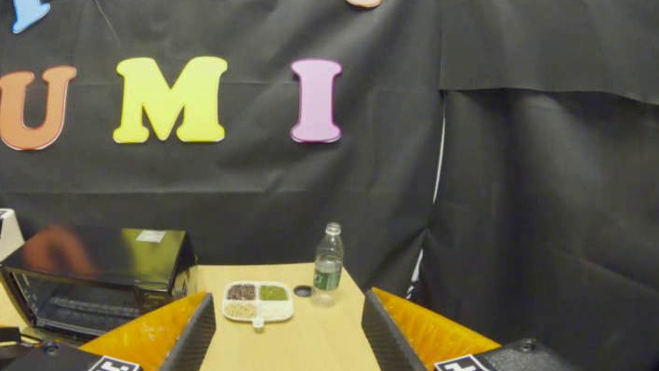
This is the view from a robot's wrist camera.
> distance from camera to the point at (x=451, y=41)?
Approx. 94.3 centimetres
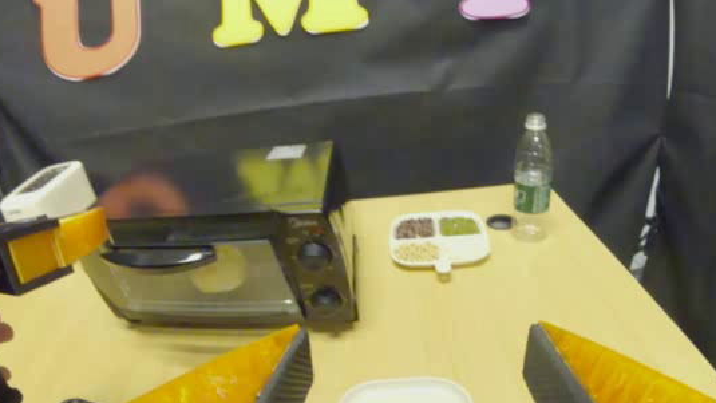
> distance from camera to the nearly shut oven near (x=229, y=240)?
Approx. 46.5 centimetres
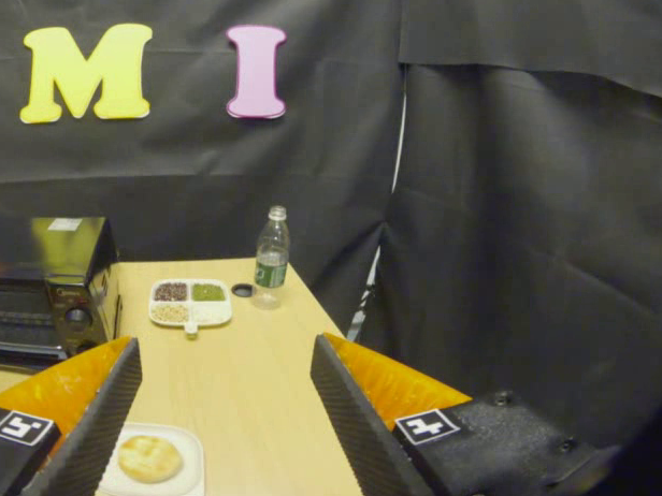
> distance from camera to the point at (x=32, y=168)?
Approx. 61.6 centimetres
